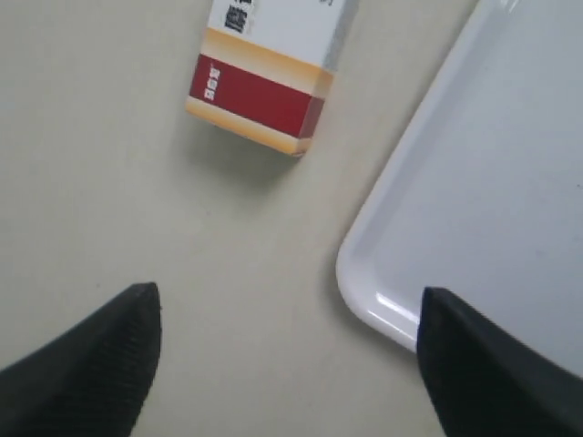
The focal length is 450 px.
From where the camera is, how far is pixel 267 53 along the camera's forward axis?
0.203 meters

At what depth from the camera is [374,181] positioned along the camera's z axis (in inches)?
9.04

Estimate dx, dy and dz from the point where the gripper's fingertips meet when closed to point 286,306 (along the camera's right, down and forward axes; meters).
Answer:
(-0.004, 0.030, 0.136)

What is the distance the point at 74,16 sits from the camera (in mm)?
263

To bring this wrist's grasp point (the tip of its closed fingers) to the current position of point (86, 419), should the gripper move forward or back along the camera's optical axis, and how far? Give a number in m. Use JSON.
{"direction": "back", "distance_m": 0.040}

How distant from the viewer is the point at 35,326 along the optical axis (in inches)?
12.19

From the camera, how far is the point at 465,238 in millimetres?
221

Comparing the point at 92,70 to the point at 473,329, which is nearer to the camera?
the point at 473,329

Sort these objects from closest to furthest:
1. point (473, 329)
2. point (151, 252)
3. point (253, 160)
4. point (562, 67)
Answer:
point (473, 329) < point (562, 67) < point (253, 160) < point (151, 252)

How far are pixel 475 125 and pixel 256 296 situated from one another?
14.8 cm

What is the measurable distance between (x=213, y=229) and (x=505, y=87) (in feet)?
0.548

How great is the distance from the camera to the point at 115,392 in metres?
0.092

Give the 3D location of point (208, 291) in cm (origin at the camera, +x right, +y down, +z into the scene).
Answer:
(-4.9, 5.6, 26.8)

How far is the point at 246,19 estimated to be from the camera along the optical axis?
20.3 centimetres

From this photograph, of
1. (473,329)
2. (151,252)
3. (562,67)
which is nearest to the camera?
(473,329)

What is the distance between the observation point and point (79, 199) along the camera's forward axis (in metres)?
0.283

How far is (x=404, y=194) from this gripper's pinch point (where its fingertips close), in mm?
124

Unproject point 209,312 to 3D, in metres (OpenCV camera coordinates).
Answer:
(-0.048, 0.069, 0.270)

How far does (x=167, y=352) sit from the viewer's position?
283 mm

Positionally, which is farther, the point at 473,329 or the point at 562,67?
the point at 562,67

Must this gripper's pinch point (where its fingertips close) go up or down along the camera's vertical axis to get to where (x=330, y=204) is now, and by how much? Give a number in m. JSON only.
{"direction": "up", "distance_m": 0.029}

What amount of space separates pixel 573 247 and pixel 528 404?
0.549 ft

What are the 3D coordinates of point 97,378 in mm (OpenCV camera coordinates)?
(-36, 33, 84)

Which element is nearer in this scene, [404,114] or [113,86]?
[404,114]

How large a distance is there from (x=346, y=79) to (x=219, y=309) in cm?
15.0

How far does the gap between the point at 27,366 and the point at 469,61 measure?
0.659ft

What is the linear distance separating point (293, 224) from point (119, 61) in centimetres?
13.7
